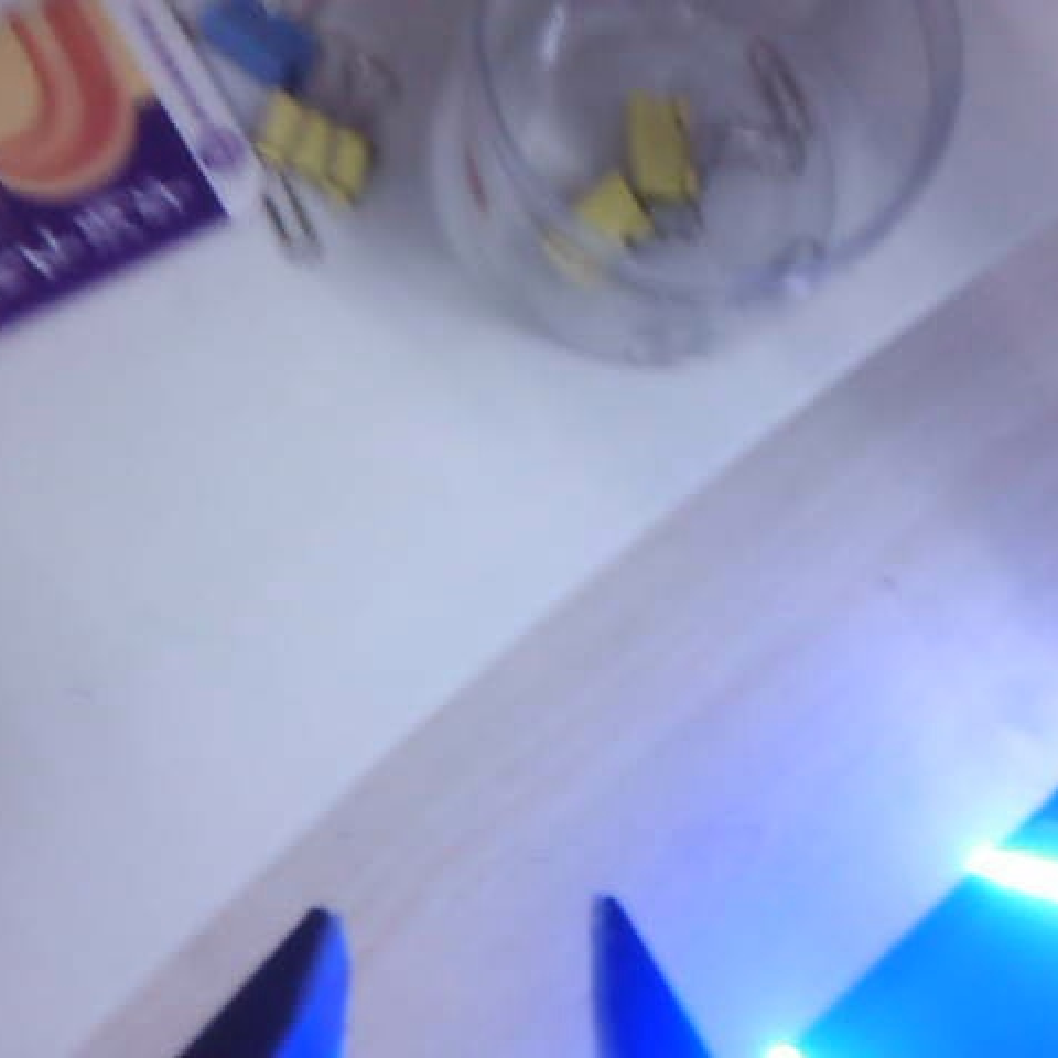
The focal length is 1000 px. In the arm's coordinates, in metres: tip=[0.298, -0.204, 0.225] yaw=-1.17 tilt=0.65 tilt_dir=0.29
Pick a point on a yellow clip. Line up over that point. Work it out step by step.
Yellow clip: pixel (660, 144)
Spot straight below the gripper: (472, 749)
Error right in the image ≈ 0.040 m
Error up in the image ≈ 0.157 m
Image right, in the arm's axes = (cos(yaw), sin(yaw)) = (cos(-1.17), sin(-1.17)) = (0.390, -0.921)
Image up, in the arm's axes = (-sin(yaw), cos(yaw)) = (0.921, 0.390)
Move = error right × image right + error up × image up = 0.040 × (0.390, -0.921) + 0.157 × (0.921, 0.390) = (0.160, 0.024) m
Target = tip + move = (0.298, -0.204) + (0.160, 0.024) = (0.458, -0.180) m
Distance to move = √(0.160² + 0.024²) = 0.162 m
Already lined up (within 0.02 m)? 0.162 ≥ 0.02, so no
